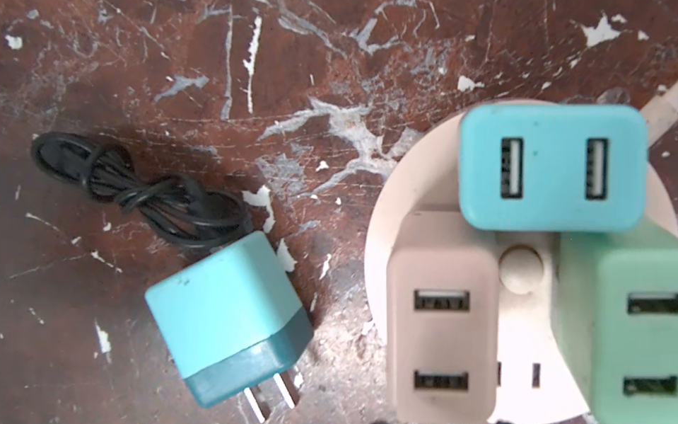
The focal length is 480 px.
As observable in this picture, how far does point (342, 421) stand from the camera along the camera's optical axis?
0.672 ft

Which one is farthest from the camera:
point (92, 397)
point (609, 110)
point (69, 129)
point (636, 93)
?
point (92, 397)

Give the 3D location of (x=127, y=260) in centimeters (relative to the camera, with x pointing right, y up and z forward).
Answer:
(-8.1, -1.7, 21.4)

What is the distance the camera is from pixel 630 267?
9.5 centimetres

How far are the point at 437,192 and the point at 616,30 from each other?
3.35 inches

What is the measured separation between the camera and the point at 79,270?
220 millimetres

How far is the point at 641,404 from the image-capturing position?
101mm

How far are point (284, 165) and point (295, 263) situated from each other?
3.6 cm

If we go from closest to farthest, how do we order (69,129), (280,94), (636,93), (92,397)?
(636,93) < (280,94) < (69,129) < (92,397)

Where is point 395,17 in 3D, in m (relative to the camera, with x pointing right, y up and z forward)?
(0.021, 0.066, 0.168)

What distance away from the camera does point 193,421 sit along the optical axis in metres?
0.222

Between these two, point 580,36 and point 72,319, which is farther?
point 72,319

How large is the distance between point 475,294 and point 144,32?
0.514ft

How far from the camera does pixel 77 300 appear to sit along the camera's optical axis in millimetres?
223

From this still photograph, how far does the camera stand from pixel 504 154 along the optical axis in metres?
0.098

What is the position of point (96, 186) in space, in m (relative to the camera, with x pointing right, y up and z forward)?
(-0.083, 0.010, 0.191)

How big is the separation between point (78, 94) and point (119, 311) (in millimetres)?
81

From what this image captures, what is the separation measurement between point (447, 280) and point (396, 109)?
0.085 metres

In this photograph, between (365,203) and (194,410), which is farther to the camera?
(194,410)

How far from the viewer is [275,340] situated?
17.4 centimetres

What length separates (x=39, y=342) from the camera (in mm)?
232

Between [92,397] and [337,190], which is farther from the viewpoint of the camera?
[92,397]

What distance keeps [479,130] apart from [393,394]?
6.1 centimetres
